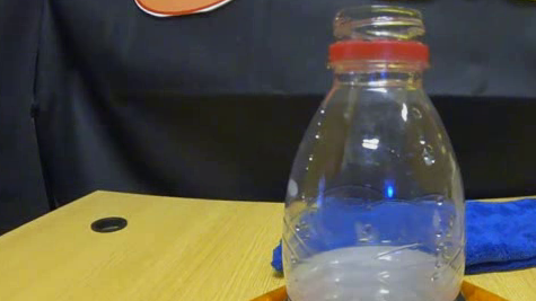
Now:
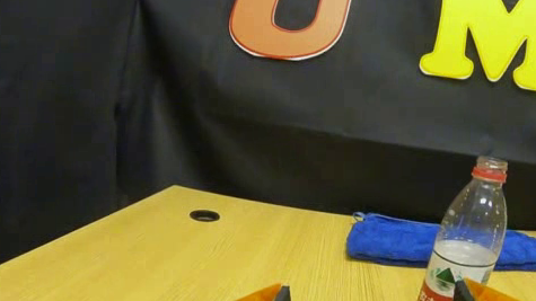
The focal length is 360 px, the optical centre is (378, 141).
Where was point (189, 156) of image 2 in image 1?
[115, 152]
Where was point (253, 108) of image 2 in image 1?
[165, 80]
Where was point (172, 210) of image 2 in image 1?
[71, 222]
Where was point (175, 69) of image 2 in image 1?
[85, 53]
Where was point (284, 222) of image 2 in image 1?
[212, 222]
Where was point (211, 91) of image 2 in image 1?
[121, 70]
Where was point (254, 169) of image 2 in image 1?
[180, 157]
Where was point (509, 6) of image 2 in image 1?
out of view
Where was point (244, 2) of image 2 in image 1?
out of view
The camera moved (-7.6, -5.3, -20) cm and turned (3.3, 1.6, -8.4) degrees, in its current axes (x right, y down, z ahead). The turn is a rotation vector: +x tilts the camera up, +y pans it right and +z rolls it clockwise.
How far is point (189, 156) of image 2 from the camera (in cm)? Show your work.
In image 1: (115, 152)
Lens distortion: too large to triangulate
Estimated depth ≈ 70.4 cm
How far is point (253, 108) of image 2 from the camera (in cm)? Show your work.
In image 1: (165, 80)
Lens distortion: too large to triangulate
Estimated depth ≈ 67.5 cm
